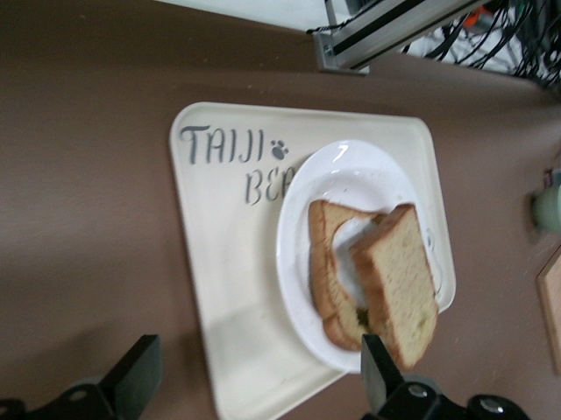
- What's the forward offset of the white plate at (349, 172) from the fingertips along the tool axis, in m?
- 0.203 metres
- How far are the tips of the gripper jaws from the bread slice at (390, 262), in m?
- 0.178 metres
- Which way is the white plate at (349, 172), left or right of the gripper jaws?
- right
